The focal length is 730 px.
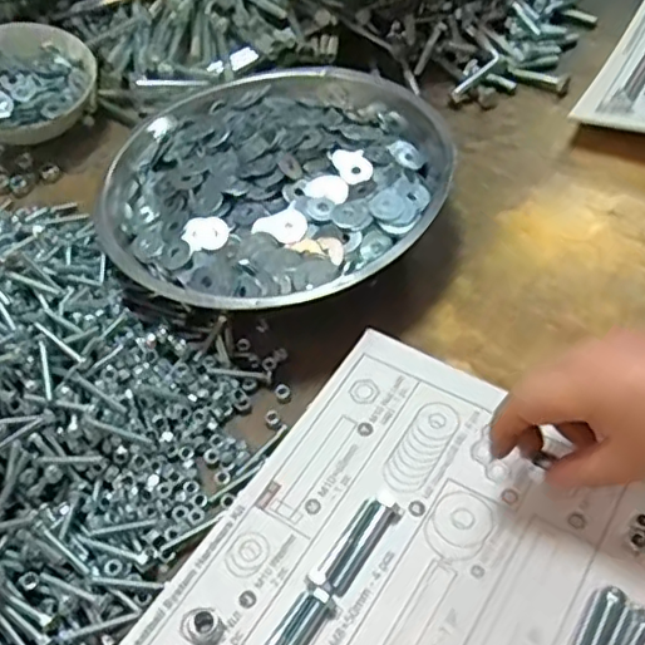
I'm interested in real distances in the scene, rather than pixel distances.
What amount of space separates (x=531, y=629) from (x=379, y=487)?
0.103m

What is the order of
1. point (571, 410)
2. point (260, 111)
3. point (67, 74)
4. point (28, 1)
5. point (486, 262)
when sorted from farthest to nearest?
point (28, 1), point (67, 74), point (260, 111), point (486, 262), point (571, 410)

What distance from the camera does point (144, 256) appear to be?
51.4 centimetres

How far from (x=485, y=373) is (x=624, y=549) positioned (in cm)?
14.2

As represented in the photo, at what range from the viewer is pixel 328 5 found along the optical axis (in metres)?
0.739

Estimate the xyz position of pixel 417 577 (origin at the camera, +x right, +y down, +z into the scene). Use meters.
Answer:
(0.048, 0.130, 0.375)

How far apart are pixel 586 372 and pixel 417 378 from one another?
133mm

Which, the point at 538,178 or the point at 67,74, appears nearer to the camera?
the point at 538,178

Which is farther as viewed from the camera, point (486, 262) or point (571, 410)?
point (486, 262)

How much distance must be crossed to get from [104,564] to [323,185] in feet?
0.968

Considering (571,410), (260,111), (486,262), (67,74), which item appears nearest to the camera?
(571,410)

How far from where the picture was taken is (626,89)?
0.595 metres

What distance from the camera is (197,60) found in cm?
73.8

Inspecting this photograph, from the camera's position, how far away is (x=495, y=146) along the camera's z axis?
62.7cm

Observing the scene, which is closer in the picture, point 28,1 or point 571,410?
point 571,410

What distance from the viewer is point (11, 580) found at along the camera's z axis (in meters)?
0.400

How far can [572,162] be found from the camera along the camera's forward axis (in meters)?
0.602

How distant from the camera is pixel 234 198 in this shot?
528mm

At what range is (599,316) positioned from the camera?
0.498 meters

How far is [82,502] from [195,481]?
0.066 metres

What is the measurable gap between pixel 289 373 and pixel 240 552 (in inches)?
5.23

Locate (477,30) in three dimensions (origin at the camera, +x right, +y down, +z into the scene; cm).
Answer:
(14.7, -27.7, 70.6)

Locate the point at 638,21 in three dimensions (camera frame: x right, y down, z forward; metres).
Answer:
(0.303, -0.289, 0.719)
